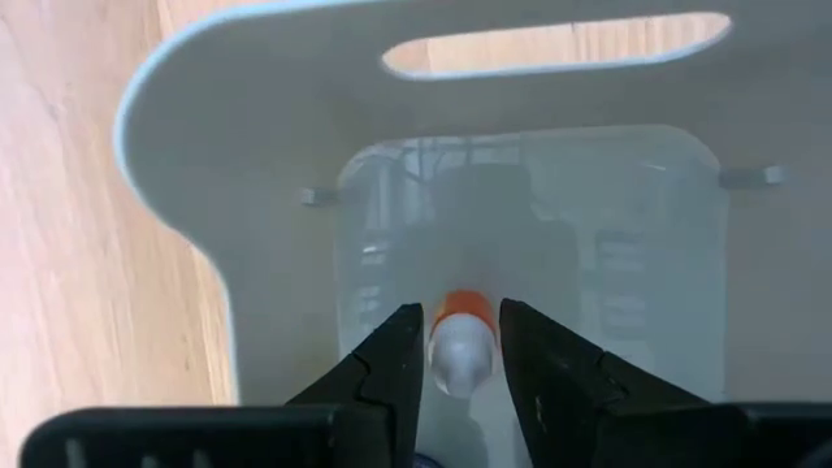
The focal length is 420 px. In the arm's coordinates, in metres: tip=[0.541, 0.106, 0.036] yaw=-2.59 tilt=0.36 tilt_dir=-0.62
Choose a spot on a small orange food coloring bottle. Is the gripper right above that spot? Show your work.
Small orange food coloring bottle: at (463, 341)
Spot straight below the gripper: (458, 313)
Offset right in the picture ≈ 0.002 m
Offset up in the picture ≈ -0.004 m
Picture right, in the arm's axes = (cos(yaw), sin(yaw)) = (cos(-2.59), sin(-2.59)) = (-0.852, -0.524)
Picture up, in the arm's axes = (-sin(yaw), cos(yaw)) = (0.524, -0.852)
Move = offset right × picture right + offset up × picture up = 0.002 × (-0.852, -0.524) + (-0.004) × (0.524, -0.852) = (-0.004, 0.002) m
Goal = tip + move = (0.541, 0.106) + (-0.004, 0.002) = (0.537, 0.108) m
Length of the move = √((-0.004)² + 0.002²) = 0.004 m
Lined up (within 0.02 m)? 0.004 < 0.02, so yes
